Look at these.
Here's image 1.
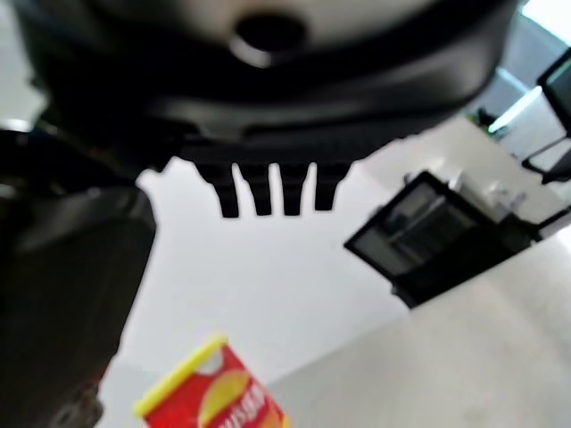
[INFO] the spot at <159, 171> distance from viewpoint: 74 mm
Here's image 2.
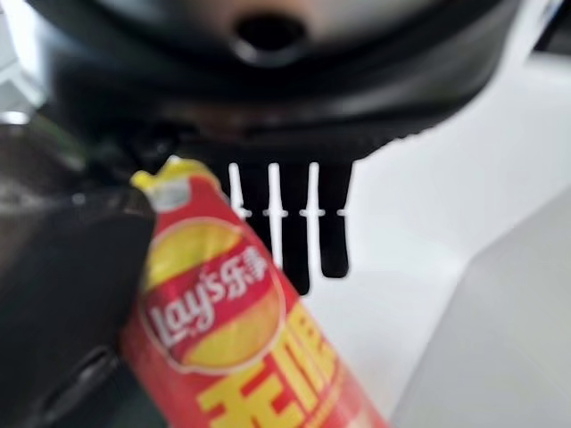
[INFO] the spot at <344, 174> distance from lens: 112 mm
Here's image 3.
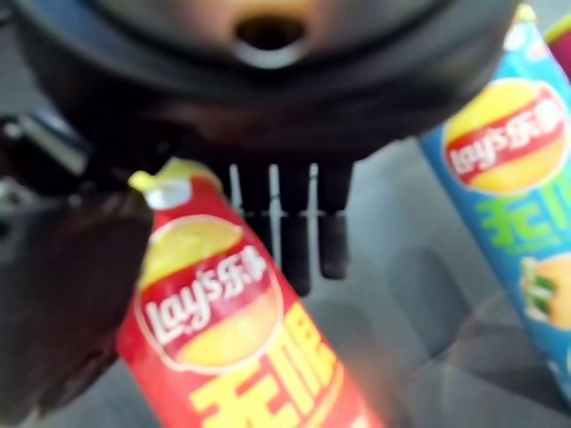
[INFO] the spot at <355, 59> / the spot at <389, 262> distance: 222 mm
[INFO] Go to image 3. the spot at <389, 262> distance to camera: 241 mm
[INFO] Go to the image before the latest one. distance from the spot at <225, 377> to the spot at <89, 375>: 36 mm
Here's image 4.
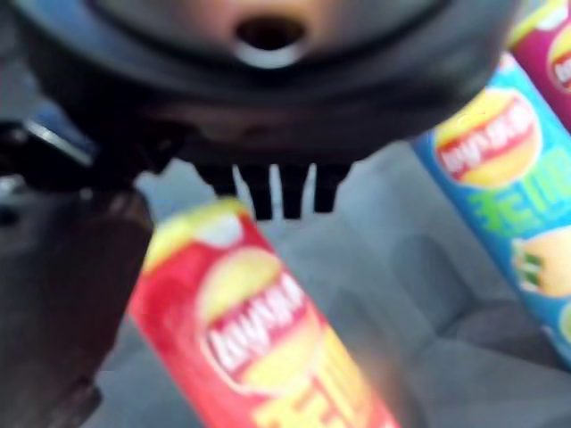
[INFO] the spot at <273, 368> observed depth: 110 mm
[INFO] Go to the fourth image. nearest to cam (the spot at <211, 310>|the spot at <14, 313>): the spot at <14, 313>
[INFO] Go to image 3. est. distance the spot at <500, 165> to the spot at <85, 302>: 153 mm
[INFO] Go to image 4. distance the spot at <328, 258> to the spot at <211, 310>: 160 mm
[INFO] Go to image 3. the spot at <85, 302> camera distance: 62 mm
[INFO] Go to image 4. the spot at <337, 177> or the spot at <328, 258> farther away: the spot at <328, 258>
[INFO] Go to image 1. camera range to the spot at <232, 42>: 43 mm
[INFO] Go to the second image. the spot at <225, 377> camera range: 74 mm
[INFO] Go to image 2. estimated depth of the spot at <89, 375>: 72 mm
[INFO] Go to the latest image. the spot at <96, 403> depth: 86 mm
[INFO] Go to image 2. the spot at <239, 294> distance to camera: 80 mm
